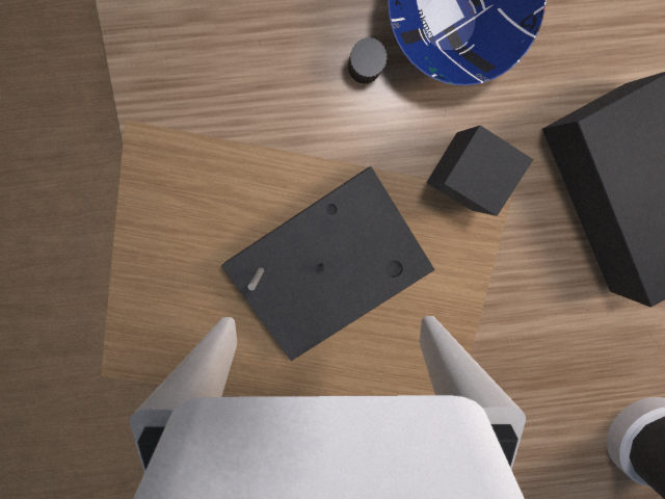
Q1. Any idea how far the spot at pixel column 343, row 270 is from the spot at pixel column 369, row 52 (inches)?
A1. 7.0

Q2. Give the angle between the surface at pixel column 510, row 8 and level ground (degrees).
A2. 48

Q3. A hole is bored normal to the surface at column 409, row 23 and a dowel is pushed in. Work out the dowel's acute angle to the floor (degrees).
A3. 43

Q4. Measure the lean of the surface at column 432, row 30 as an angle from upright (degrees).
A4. 90

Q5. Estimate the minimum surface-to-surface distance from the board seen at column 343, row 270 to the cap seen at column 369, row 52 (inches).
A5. 2.7

